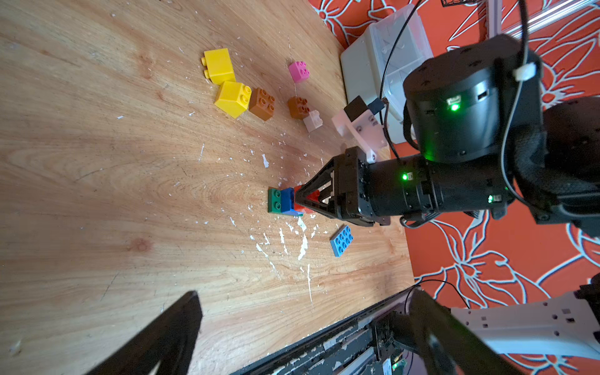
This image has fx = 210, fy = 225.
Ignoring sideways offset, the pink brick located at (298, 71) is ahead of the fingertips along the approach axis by 39 centimeters.
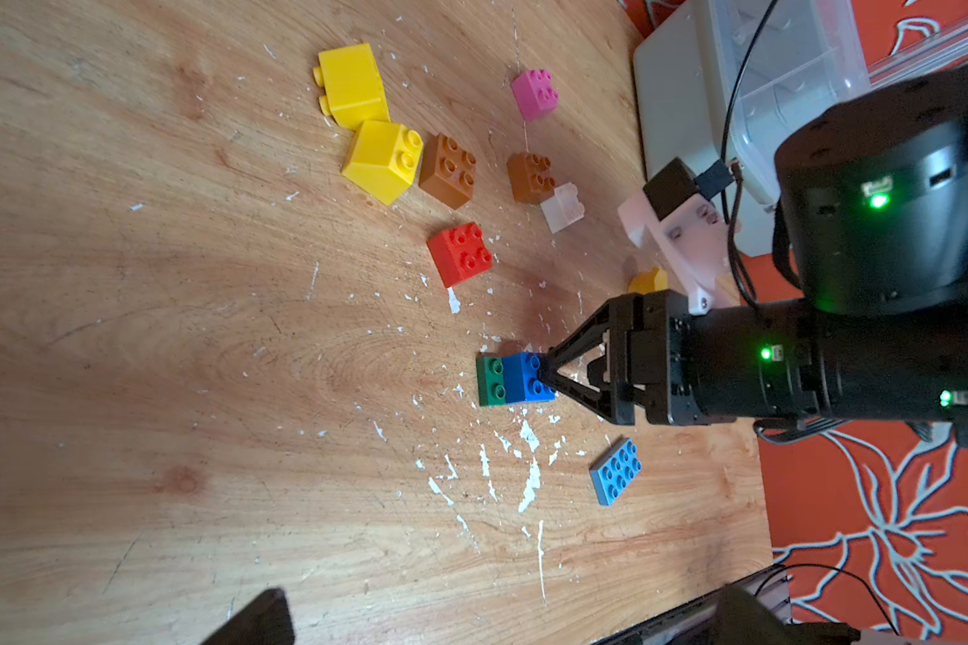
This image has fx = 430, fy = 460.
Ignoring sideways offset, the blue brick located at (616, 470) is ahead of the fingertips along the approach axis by 24 centimeters.
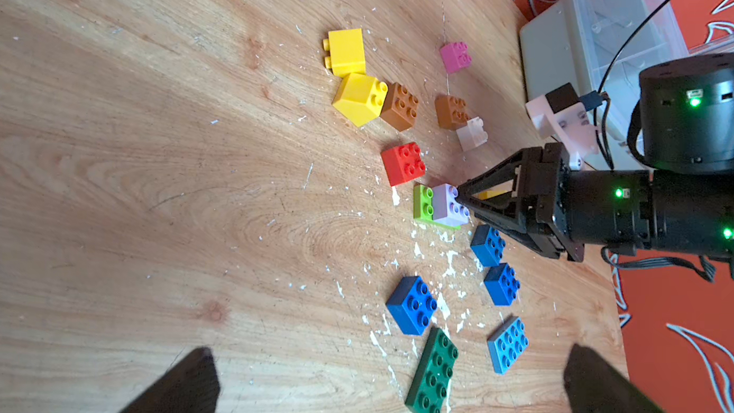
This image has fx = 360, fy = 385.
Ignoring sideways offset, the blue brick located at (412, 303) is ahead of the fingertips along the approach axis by 15 centimeters.
